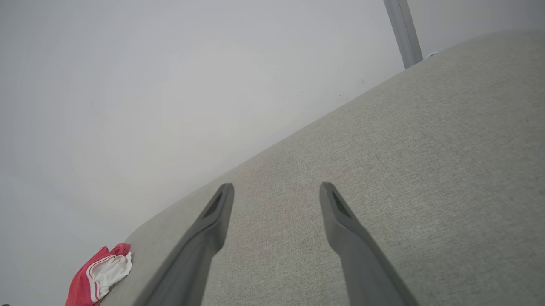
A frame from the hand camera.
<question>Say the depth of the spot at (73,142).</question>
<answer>63.5 centimeters</answer>
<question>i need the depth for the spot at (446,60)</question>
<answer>33.4 centimeters</answer>
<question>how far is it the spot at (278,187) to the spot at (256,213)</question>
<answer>5.1 centimeters</answer>
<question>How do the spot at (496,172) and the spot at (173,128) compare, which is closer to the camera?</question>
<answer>The spot at (496,172)</answer>
